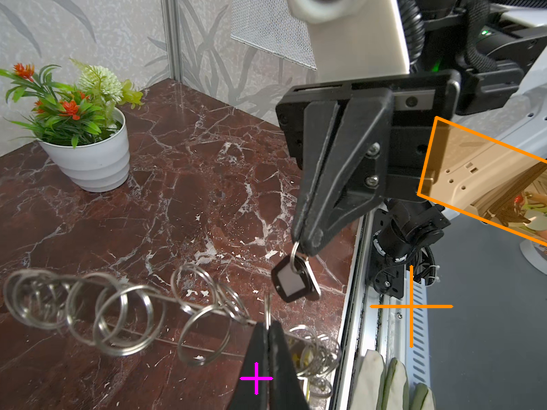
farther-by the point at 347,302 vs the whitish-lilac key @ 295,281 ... 28.7 cm.
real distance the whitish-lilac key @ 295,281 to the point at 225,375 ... 26.7 cm.
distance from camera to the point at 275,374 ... 6.7 cm.
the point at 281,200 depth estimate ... 52.8 cm.
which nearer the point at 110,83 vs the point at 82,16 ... The point at 110,83.
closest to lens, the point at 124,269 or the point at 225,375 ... The point at 225,375.
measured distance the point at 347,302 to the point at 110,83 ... 55.0 cm.
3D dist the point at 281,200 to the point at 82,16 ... 58.6 cm.
